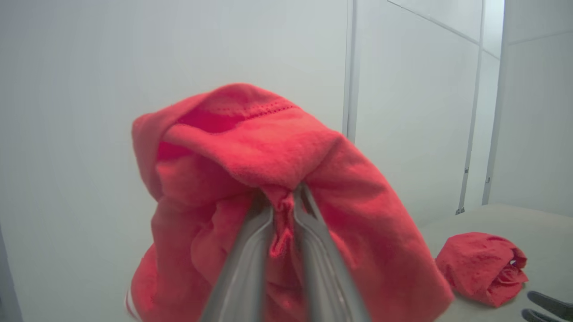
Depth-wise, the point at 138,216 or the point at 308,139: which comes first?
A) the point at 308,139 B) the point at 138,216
A) the point at 308,139
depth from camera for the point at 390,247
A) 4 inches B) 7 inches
A) 4 inches
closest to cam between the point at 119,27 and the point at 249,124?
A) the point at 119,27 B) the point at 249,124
B) the point at 249,124
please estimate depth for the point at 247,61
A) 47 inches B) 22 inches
B) 22 inches
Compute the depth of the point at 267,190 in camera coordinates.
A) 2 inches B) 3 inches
B) 3 inches
